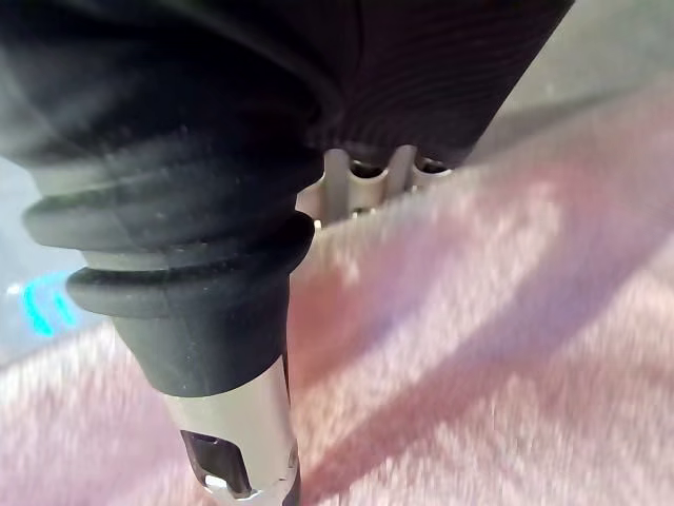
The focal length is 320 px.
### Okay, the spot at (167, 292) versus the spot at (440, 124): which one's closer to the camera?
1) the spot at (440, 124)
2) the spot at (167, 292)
2

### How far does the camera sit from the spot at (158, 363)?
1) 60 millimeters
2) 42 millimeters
1

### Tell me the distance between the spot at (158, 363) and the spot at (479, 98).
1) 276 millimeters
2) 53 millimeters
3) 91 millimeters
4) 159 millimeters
3

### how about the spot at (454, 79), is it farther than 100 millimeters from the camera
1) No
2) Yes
1

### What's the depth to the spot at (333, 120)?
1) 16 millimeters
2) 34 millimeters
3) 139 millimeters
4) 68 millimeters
4

